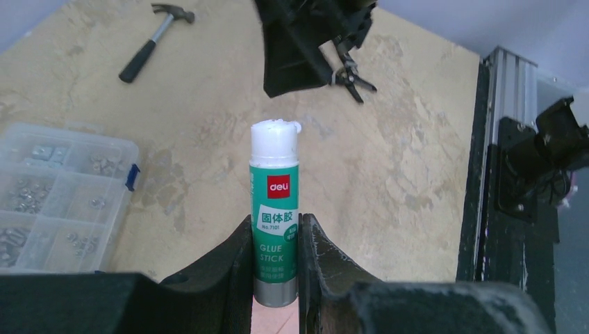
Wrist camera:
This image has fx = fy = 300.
I need the width of the glue stick. Round it. Roughly 0.02 m
Please, the length of the glue stick? Round it. Roughly 0.08 m
Quick check: how far is the hammer at pixel (133, 69) from the glue stick at pixel (275, 151)? Round it. Roughly 0.42 m
Which has more distance from the camera: the hammer or the glue stick? The hammer
